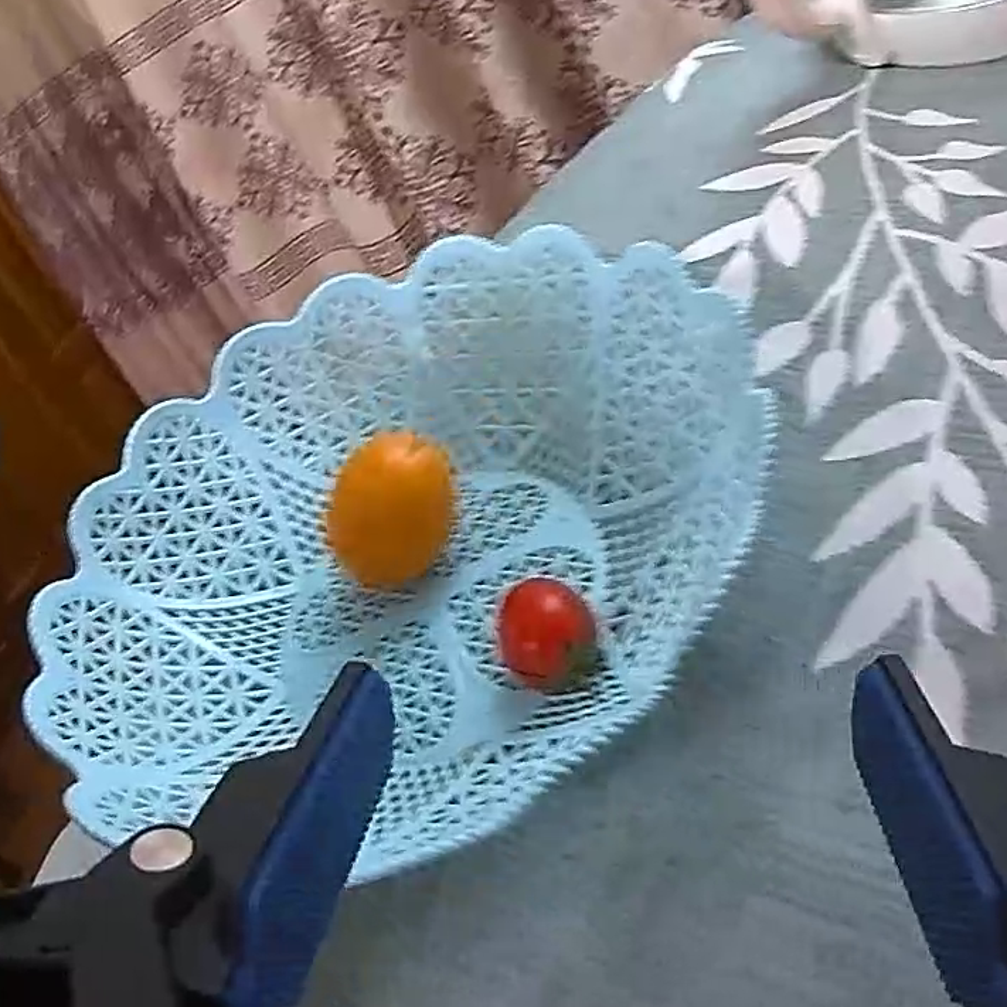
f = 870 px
[request] Of the orange near (x=390, y=514) and the red tomato near (x=547, y=636), which is smaller once you account for perspective?
A: the red tomato B: the orange
[reply] A: the red tomato
[request] What is the camera-frame offset (left/right, up/down, forward/back) of the orange near (x=390, y=514) relative to the red tomato near (x=547, y=636)?
A: 1.8 inches left, 1.0 inches up and 1.3 inches forward B: 1.8 inches right, 1.0 inches up and 1.3 inches forward C: 1.8 inches right, 1.0 inches down and 1.3 inches forward D: 1.8 inches left, 1.0 inches down and 1.3 inches forward
[reply] A: 1.8 inches left, 1.0 inches up and 1.3 inches forward
[request] choose one, left or right: which side of the orange near (x=390, y=514) is the blue basket near (x=595, y=400) on in the picture?
A: left B: right
[reply] B: right
[request] On the screen, to get to the blue basket near (x=595, y=400), which vertical direction does the red tomato near (x=547, y=636) need to take?
A: down B: up
[reply] B: up
